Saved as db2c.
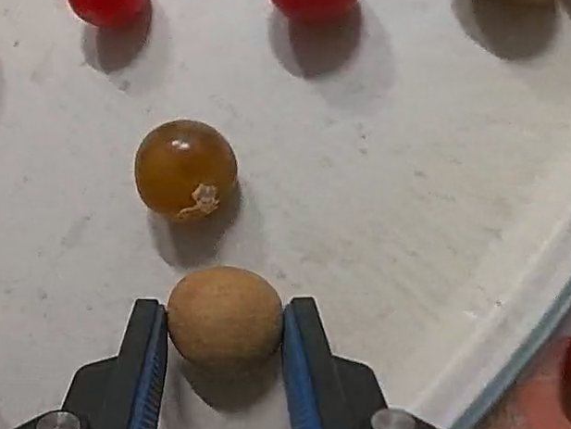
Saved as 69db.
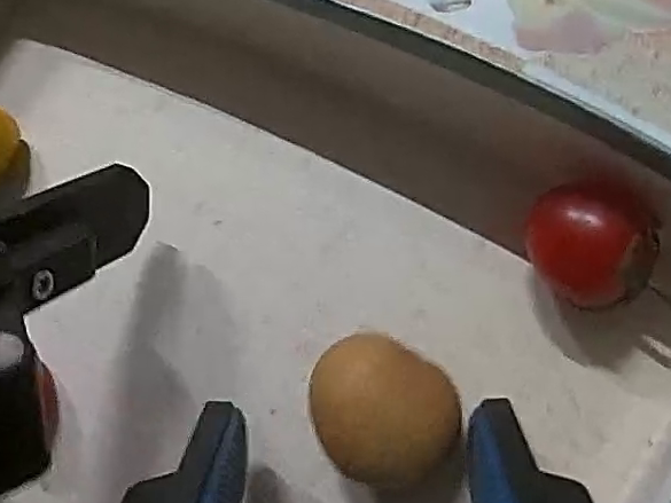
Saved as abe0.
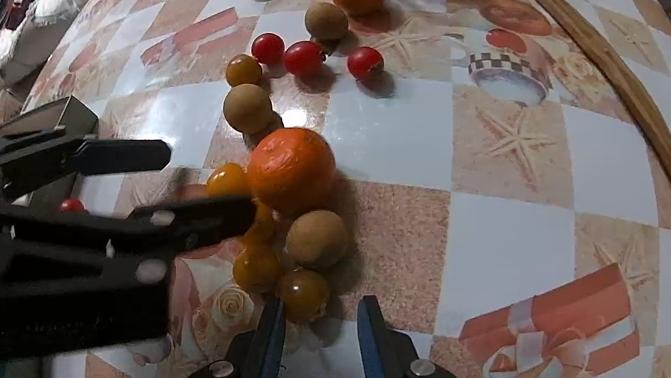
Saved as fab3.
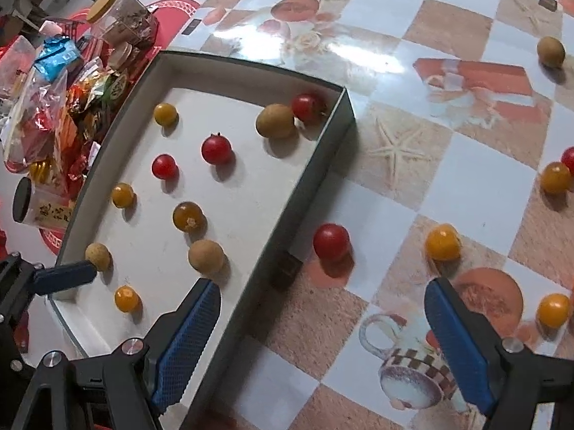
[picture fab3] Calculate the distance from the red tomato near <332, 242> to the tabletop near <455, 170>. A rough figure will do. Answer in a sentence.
The distance separating the red tomato near <332, 242> and the tabletop near <455, 170> is roughly 94 mm.
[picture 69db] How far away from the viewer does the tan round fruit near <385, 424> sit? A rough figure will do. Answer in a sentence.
The distance between the lens and the tan round fruit near <385, 424> is 108 mm.
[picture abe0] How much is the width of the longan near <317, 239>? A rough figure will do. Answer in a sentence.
To fit around the longan near <317, 239>, the fingers should spread 26 mm.
